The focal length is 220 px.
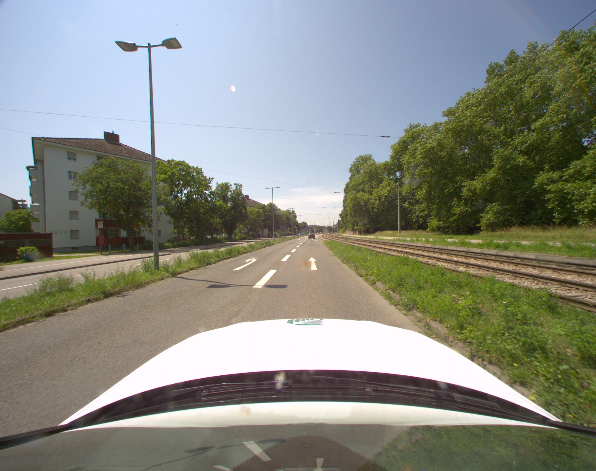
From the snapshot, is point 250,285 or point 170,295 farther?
point 250,285

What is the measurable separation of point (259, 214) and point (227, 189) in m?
14.7

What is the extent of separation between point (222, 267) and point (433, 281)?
28.0 feet

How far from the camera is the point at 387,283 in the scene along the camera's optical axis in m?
5.62

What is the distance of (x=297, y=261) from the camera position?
12132 millimetres

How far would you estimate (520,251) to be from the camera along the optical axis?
1103 cm

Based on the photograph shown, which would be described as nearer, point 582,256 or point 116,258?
point 582,256

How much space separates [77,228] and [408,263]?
42.0 m

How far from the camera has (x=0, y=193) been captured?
165 feet

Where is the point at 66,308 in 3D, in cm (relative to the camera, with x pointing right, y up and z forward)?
(-492, -152, 466)

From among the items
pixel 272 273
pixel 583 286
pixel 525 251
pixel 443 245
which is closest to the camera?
pixel 583 286

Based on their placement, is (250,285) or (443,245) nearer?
(250,285)

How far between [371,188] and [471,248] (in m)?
46.4

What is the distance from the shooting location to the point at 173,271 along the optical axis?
27.1 feet

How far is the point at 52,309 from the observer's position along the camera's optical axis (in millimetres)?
4373

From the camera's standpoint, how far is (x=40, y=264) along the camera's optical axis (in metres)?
14.1

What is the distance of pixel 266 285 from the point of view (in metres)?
6.66

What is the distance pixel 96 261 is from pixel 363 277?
17937mm

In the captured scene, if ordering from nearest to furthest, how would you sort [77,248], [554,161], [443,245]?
[443,245] → [554,161] → [77,248]

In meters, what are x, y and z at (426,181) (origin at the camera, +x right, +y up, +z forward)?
(18.08, 7.56, 32.52)

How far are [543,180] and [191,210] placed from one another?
4372cm

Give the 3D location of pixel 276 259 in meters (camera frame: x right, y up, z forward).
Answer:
(-1.55, -1.48, 13.37)

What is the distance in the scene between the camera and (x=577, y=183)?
2027 cm
